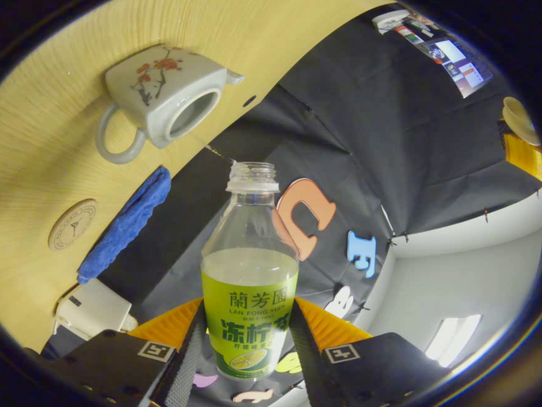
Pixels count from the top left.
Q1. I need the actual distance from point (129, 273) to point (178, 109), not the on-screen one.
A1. Approximately 0.608 metres

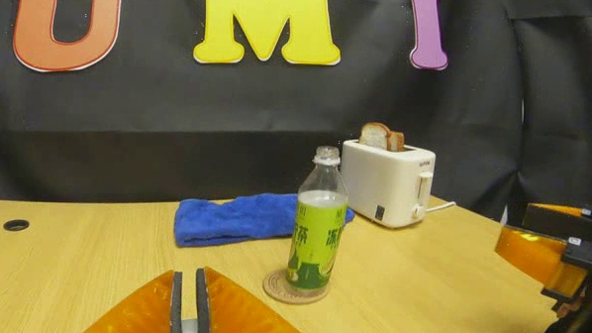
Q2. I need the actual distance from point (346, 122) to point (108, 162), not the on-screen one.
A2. Approximately 0.530 metres

